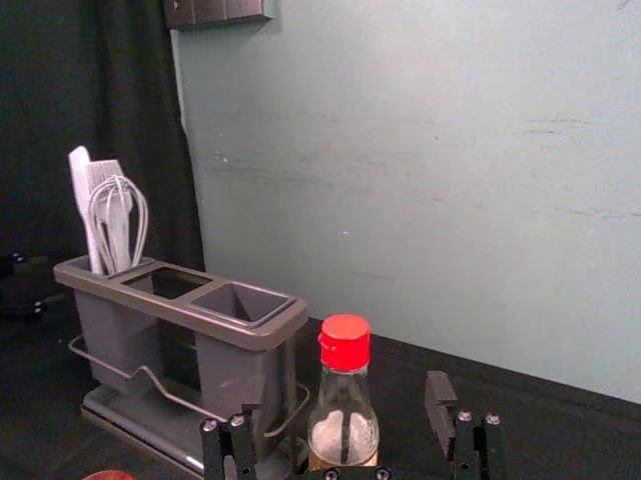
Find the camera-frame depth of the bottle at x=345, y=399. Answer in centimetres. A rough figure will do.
24
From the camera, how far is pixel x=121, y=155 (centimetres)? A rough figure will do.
91
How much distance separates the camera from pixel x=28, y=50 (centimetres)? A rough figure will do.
74
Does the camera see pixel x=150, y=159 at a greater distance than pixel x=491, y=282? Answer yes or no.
Yes.
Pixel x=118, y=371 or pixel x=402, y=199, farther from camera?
pixel x=402, y=199
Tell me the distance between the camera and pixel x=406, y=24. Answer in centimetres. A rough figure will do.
69
